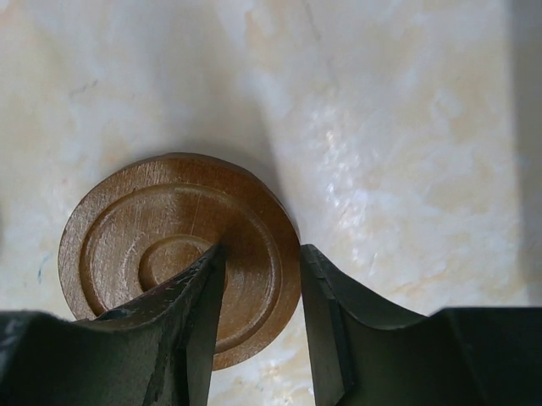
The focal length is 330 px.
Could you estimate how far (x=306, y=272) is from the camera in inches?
4.81

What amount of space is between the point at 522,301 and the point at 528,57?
125 millimetres

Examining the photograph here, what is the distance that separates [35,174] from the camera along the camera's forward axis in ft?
0.466

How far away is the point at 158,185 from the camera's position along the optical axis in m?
0.139

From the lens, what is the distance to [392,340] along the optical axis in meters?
0.046

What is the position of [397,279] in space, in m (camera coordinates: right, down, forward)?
(0.065, 0.038, 0.170)

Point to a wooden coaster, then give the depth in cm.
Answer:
[127,236], 14.5 cm

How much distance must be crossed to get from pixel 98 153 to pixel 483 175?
176mm

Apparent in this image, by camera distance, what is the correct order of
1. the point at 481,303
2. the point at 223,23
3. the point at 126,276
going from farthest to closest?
the point at 481,303 > the point at 126,276 > the point at 223,23

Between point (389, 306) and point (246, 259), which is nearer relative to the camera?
point (389, 306)

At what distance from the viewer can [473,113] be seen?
0.146 metres

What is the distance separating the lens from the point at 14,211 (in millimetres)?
146

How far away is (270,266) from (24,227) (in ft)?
0.370

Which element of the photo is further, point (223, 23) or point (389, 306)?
point (223, 23)

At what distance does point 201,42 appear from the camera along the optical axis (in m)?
0.131

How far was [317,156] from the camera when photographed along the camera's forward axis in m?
0.148

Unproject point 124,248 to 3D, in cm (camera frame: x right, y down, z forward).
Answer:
(-6.5, 1.9, 14.6)

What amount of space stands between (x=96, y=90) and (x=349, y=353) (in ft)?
0.439
